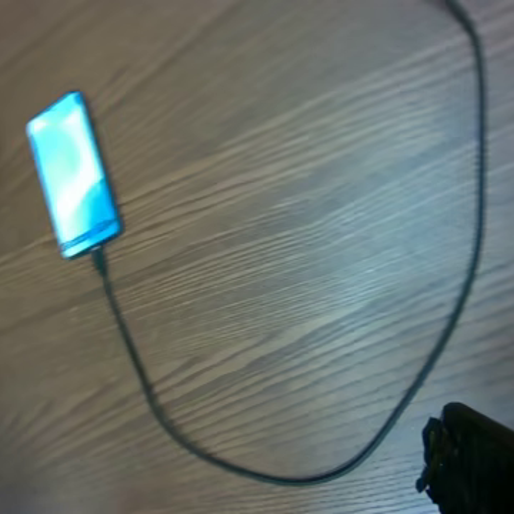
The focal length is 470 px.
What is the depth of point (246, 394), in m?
0.383
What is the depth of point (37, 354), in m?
0.486
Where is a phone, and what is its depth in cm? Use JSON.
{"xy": [60, 130], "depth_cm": 46.9}
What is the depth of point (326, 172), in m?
0.359
